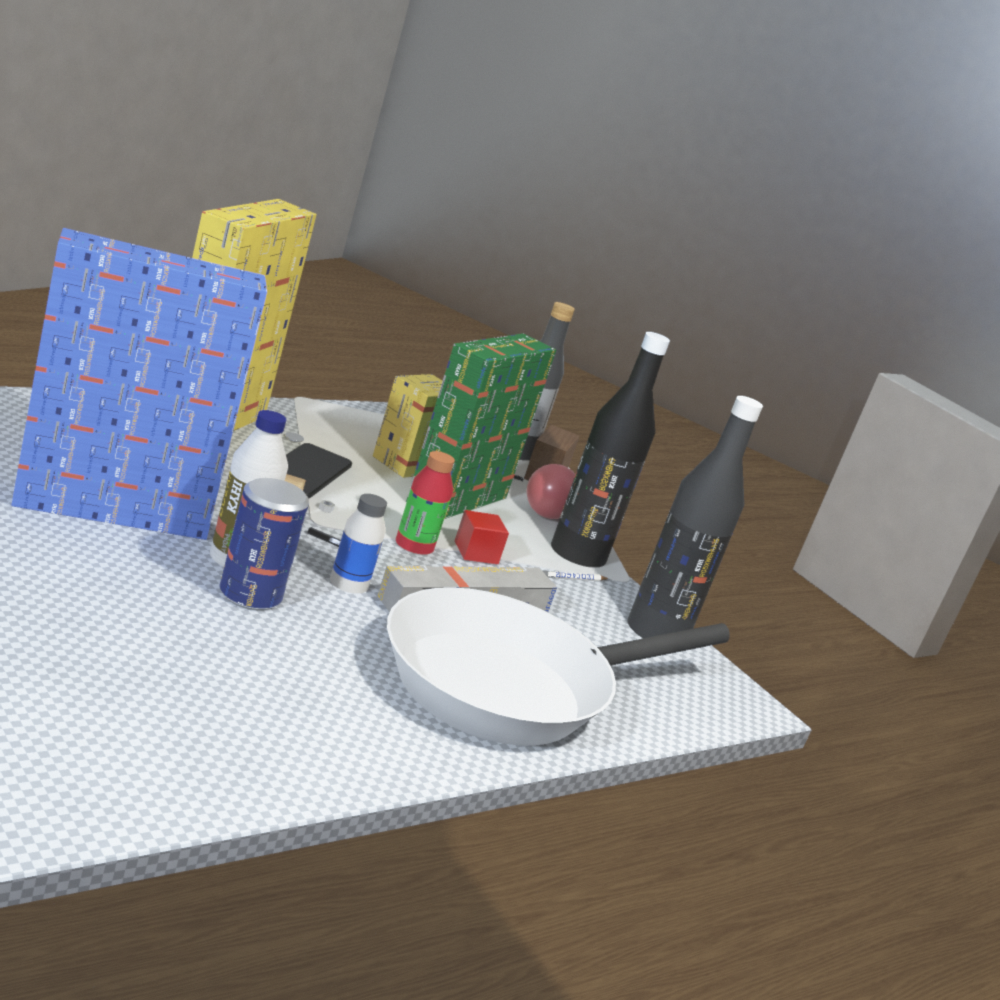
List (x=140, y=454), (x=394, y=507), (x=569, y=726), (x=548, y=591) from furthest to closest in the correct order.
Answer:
(x=394, y=507)
(x=548, y=591)
(x=140, y=454)
(x=569, y=726)

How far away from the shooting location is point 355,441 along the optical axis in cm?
184.3

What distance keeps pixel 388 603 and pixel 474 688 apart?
0.16m

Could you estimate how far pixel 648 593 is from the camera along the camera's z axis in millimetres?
1561

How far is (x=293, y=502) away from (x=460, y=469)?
1.238ft

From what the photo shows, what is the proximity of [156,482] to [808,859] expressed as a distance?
1.83 meters

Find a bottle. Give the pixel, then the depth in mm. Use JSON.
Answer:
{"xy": [426, 505], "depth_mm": 1564}

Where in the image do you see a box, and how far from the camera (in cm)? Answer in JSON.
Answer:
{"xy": [406, 422], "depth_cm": 176.3}

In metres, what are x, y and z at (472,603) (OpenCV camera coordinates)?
(-0.030, 0.111, 1.449)

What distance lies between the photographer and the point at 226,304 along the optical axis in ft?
4.44

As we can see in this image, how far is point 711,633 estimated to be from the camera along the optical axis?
1476 mm

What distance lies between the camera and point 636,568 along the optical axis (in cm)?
382.2

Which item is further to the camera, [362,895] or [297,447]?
[362,895]

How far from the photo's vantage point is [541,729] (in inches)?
49.83

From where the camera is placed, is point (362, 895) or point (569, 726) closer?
point (569, 726)

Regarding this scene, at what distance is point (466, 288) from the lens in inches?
220.98

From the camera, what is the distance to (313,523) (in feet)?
5.19

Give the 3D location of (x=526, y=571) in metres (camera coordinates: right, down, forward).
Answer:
(0.030, 0.082, 1.545)

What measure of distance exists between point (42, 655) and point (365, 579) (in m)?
0.38
